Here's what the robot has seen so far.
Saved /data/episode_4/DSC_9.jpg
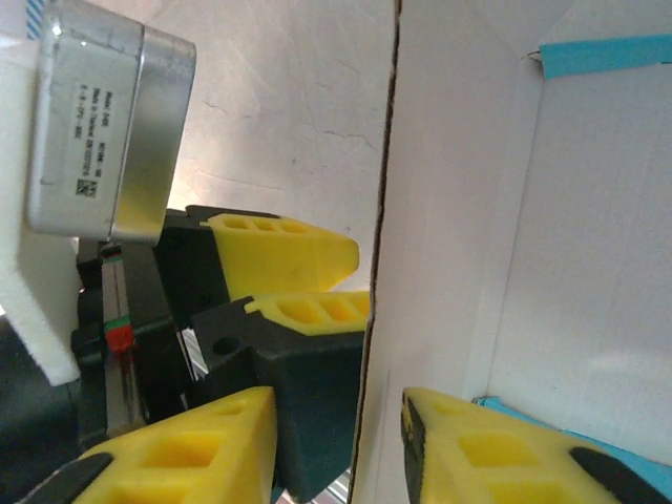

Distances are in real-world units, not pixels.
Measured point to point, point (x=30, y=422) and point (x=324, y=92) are 22.8 cm apart.
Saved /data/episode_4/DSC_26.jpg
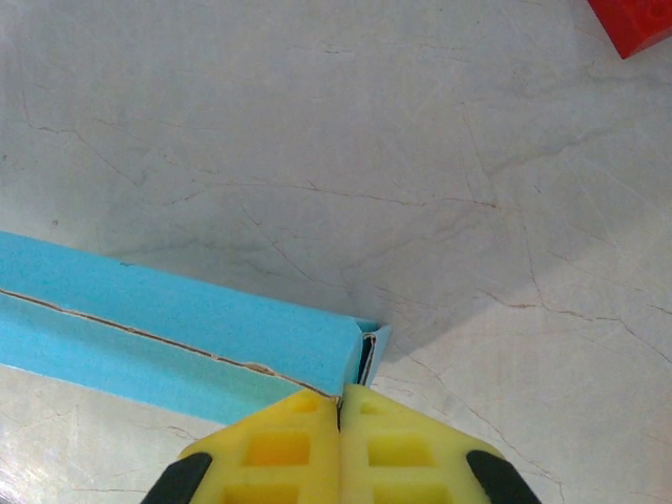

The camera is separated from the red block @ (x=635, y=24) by 19.2 cm.
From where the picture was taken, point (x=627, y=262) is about 20.3 cm away.
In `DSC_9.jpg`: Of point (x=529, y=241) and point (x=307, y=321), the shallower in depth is point (x=307, y=321).
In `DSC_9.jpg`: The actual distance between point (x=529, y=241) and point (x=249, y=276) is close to 15.1 cm.
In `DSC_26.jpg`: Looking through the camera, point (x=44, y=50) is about 27.3 cm away.
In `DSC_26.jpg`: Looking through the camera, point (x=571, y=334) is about 20.6 cm away.
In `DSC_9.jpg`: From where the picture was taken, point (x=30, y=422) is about 10.1 cm away.
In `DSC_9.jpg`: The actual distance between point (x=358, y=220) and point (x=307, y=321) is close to 16.6 cm.
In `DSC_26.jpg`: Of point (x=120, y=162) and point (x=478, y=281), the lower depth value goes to point (x=478, y=281).
